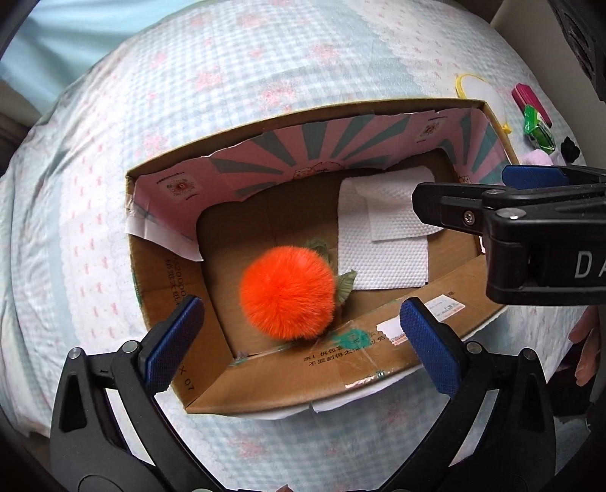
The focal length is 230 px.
Compared with point [293, 243], is point [289, 75] farther from the camera? True or false? Answer: True
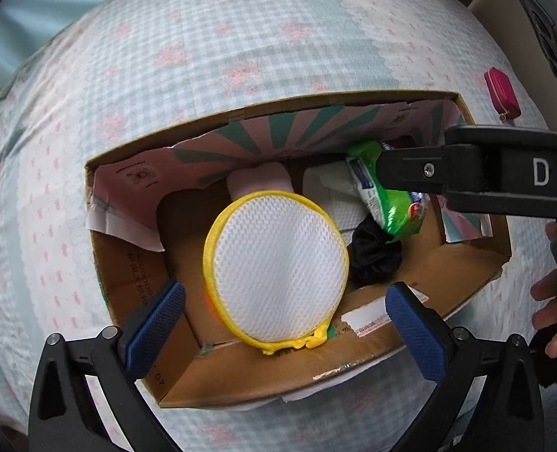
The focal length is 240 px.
Compared with point [110, 170], is point [125, 112] farther from the camera? True or false? Answer: True
